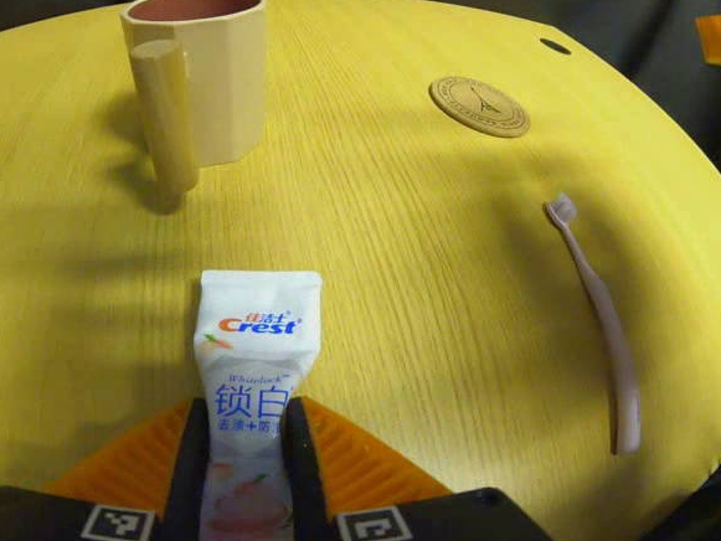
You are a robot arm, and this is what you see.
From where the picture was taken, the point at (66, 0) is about 29 cm away.
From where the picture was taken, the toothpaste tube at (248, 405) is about 13 cm away.
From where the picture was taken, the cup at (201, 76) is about 14 cm away.
